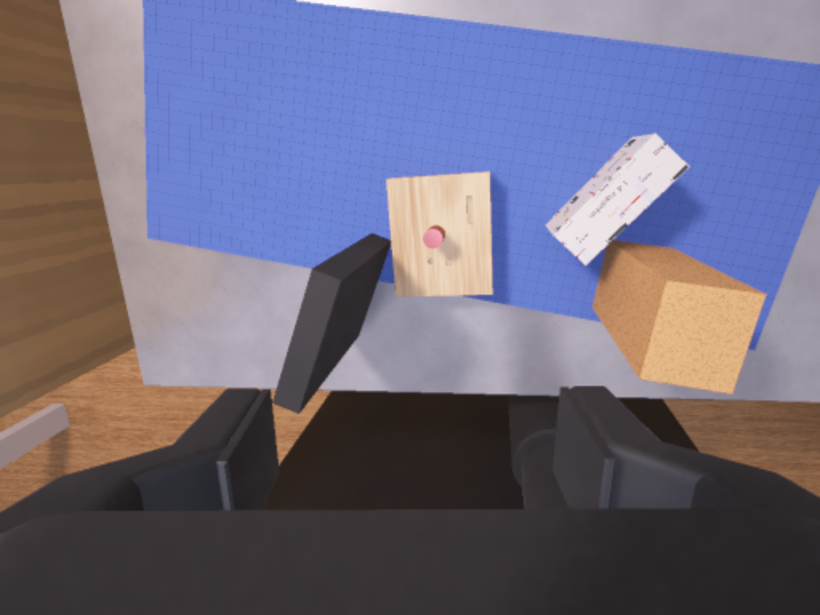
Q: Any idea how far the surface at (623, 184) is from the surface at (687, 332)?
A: 134 millimetres
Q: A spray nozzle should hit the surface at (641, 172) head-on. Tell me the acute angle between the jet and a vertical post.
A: 0 deg
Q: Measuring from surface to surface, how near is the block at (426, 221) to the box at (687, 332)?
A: 99 millimetres
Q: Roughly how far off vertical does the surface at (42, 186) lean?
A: 0 deg
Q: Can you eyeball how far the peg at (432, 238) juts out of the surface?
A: 29 millimetres
